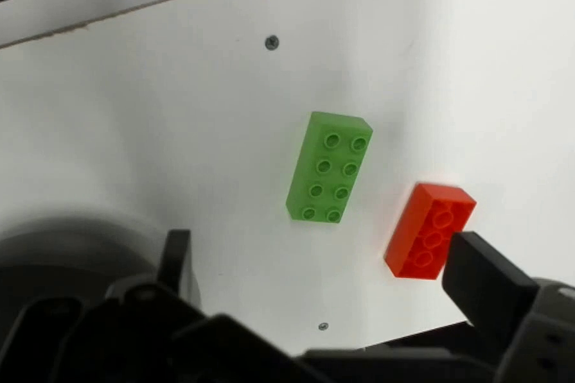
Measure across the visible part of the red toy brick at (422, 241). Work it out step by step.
Actual size ≈ 6.9 cm
Edges: (405, 278), (449, 186)
Size in pixels = √((449 - 405)² + (278 - 186)²) = 102 px
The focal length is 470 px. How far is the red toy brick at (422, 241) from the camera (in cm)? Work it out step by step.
Distance = focal length × actual size / size in pixels = 470 × 6.9 / 102 = 31.8 cm
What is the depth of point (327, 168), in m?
0.28
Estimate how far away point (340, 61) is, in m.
0.26
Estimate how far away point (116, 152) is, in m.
0.28
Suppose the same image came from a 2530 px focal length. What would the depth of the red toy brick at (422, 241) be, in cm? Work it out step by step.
Distance = focal length × actual size / size in pixels = 2530 × 6.9 / 102 = 171.1 cm
